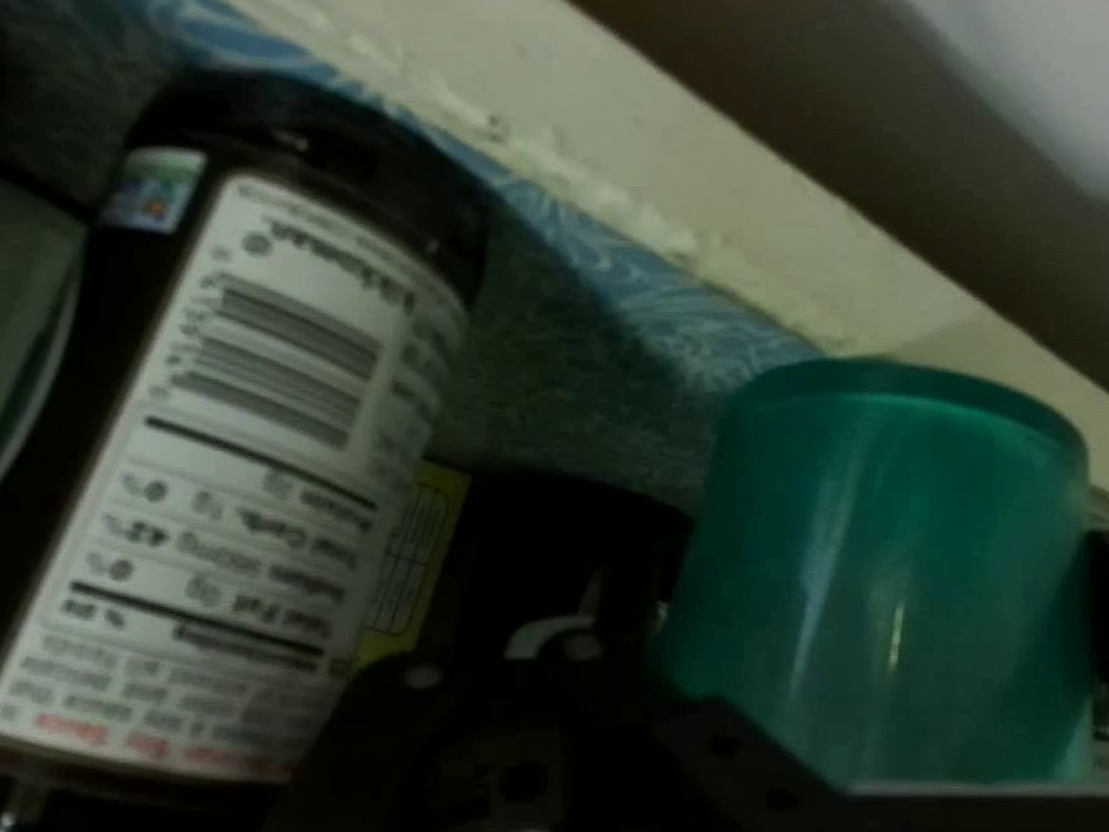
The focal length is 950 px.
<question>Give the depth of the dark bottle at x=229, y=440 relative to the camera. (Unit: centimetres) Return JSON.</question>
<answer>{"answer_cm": 9.8}</answer>
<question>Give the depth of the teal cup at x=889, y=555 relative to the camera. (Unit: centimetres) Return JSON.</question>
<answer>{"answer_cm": 13.9}</answer>
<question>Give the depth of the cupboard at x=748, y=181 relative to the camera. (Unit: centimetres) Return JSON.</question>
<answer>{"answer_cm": 13.3}</answer>
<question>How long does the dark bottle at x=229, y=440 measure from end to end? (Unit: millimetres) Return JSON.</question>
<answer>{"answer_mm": 77}</answer>
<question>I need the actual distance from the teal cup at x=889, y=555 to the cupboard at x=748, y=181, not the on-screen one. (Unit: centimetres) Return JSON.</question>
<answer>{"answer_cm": 5.7}</answer>
